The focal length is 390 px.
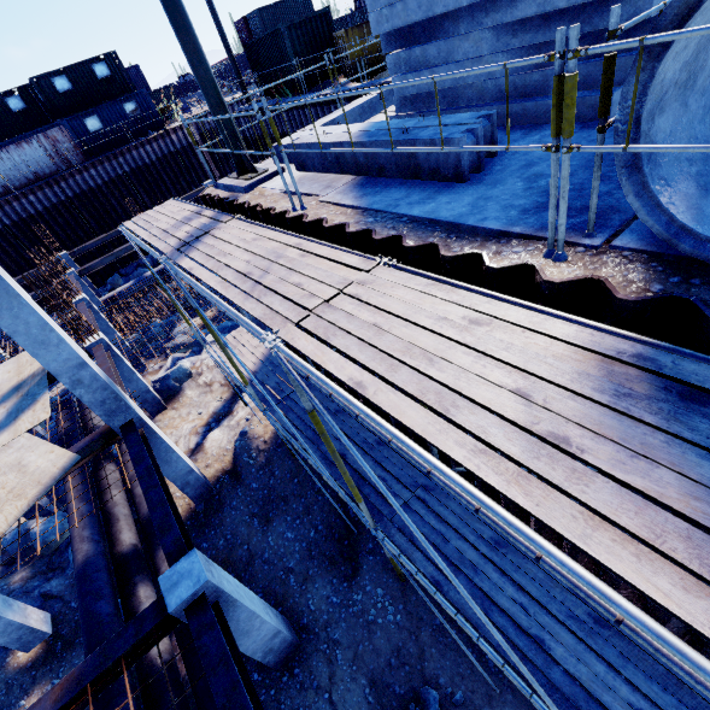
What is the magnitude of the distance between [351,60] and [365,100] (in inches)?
300

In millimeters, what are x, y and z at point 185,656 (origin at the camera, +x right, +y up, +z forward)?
(-3262, -5791, 7245)

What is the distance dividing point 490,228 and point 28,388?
44.3 feet

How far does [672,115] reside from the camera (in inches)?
102

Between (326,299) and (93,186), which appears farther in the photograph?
(93,186)

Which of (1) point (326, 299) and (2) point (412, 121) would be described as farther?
(2) point (412, 121)

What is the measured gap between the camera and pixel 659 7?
248cm

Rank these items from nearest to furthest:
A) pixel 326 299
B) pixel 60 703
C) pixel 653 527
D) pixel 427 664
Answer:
pixel 653 527
pixel 326 299
pixel 60 703
pixel 427 664

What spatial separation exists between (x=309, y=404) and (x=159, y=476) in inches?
207

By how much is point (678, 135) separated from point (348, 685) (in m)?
8.72

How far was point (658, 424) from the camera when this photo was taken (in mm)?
1944

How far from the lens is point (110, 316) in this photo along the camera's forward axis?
66.6 feet

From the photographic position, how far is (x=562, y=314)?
110 inches

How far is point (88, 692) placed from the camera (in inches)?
190

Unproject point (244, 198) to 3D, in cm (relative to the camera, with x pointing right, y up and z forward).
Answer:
(-208, 293, 730)

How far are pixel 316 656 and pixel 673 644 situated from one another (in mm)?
7730

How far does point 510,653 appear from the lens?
134 inches

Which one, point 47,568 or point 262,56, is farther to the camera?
point 262,56

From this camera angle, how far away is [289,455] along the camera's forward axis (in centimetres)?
1016

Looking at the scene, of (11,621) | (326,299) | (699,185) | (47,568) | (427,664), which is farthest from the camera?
(47,568)

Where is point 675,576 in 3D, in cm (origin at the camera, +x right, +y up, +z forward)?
(125, -87, 149)

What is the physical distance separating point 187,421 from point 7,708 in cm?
803

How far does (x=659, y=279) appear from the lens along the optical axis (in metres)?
2.60
